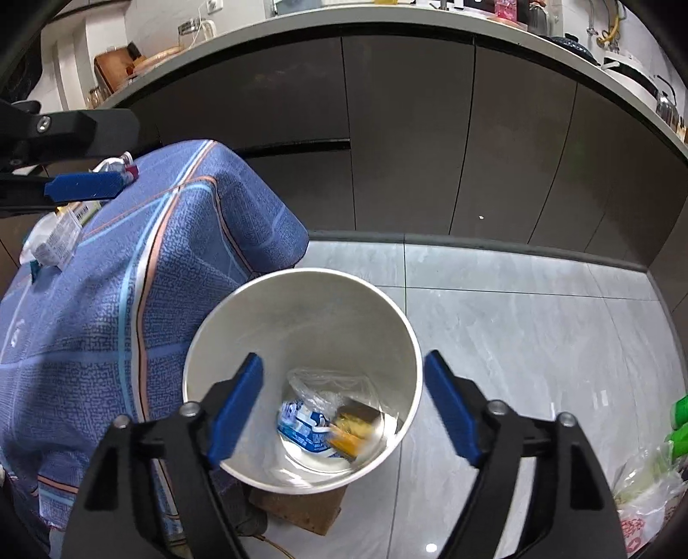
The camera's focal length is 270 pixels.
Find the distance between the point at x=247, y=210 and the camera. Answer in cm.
28.0 centimetres
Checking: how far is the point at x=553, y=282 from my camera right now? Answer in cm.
77.9 centimetres
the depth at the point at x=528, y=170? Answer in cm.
62.0 centimetres
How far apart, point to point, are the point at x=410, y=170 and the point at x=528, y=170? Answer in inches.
15.2 inches
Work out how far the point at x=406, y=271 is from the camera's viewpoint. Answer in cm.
87.6 centimetres
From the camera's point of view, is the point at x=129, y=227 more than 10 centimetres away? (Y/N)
Y
